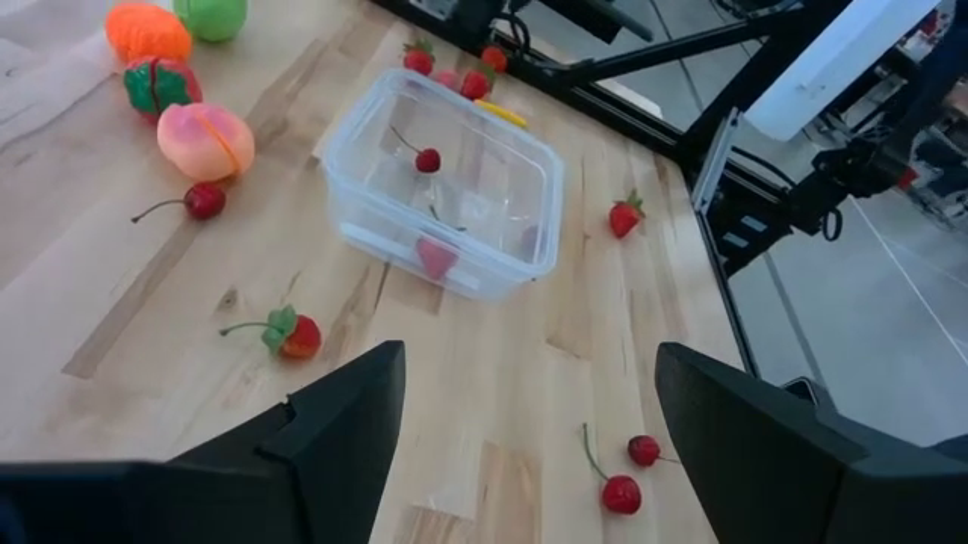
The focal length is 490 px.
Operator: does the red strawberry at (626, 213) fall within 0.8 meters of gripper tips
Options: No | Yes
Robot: Yes
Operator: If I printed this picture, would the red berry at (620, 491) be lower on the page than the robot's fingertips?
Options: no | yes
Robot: yes
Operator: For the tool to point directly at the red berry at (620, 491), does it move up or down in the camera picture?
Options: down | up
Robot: down
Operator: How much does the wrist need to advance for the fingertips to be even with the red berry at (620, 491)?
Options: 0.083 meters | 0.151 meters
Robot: 0.151 meters
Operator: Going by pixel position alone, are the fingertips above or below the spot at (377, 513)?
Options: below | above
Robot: above
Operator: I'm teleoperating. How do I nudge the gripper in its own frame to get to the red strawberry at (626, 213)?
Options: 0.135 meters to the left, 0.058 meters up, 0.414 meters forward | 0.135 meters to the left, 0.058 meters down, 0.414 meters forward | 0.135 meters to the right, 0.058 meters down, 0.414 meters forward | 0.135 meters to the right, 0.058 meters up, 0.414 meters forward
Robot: 0.135 meters to the right, 0.058 meters down, 0.414 meters forward
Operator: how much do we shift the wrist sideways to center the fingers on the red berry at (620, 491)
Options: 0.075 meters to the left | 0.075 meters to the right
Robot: 0.075 meters to the right
